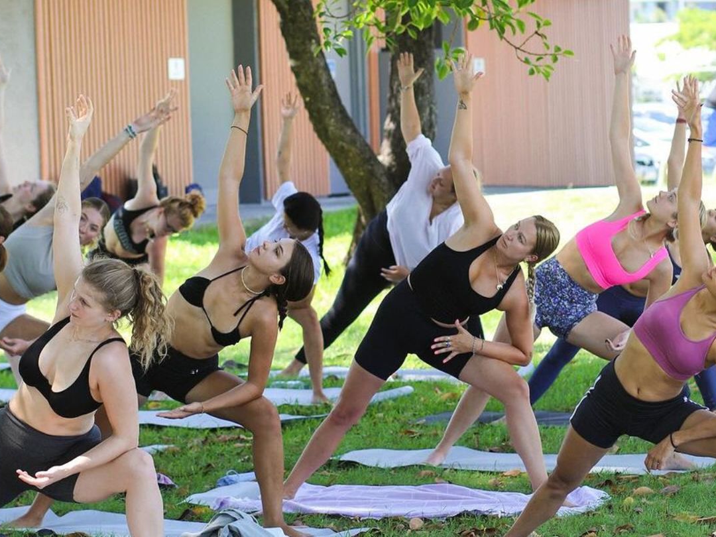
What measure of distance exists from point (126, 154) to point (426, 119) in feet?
36.1

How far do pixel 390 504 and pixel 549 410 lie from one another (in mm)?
3937

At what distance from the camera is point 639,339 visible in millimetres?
9177

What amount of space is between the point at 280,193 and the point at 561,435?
2948 millimetres

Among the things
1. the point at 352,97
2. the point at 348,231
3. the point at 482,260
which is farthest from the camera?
the point at 352,97

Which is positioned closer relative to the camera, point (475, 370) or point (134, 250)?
point (475, 370)

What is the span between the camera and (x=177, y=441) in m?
14.4

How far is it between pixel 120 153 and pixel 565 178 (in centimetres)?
1037

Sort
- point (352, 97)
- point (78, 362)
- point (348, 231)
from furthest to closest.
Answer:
point (352, 97) → point (348, 231) → point (78, 362)

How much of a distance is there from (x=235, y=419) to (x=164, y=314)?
59.5 inches

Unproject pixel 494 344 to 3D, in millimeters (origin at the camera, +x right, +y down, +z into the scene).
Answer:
(605, 336, 10890)

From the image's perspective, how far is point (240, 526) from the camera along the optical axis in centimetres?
922

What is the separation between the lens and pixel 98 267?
8.55m

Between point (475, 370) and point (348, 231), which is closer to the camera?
point (475, 370)

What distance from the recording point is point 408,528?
34.9 feet

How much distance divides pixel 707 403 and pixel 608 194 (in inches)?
771

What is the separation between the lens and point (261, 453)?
10.4m

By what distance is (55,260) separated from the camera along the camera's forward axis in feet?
30.9

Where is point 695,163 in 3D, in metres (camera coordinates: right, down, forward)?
(1.32, -0.41, 9.62)

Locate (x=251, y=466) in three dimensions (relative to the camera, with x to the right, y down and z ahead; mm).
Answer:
(-572, 1064, 13221)

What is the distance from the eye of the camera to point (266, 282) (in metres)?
10.2

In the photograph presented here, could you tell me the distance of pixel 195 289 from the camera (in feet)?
34.2

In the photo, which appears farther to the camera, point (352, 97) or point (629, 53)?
point (352, 97)
